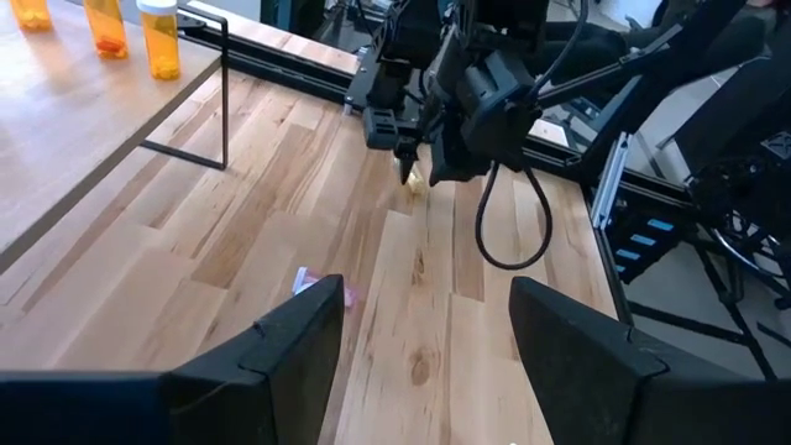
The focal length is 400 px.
> How far off are the gripper fingertips from the orange bottle at <114, 41>?
(a) 37.0cm
(b) 56.7cm
(c) 87.0cm
(a) 37.0cm
> How far off are the gripper fingertips from the yellow bottle at <161, 36>?
(a) 3.2cm
(b) 15.1cm
(c) 32.5cm
(d) 7.0cm
(c) 32.5cm
